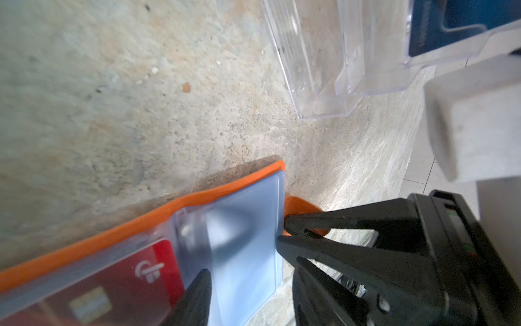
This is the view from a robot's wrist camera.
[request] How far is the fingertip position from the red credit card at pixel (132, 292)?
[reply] Approx. 0.052 m.
